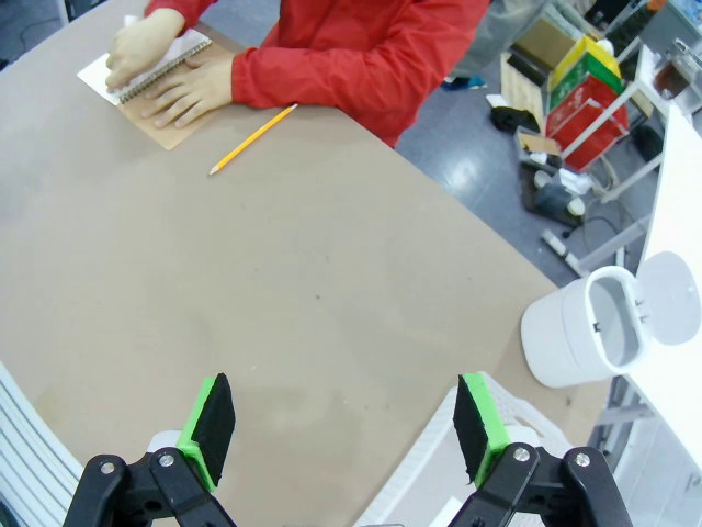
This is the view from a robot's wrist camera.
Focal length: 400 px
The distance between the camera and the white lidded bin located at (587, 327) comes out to 39.2 cm.
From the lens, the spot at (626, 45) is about 224.0 cm away.
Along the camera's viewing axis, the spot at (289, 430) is 41.2 cm out.
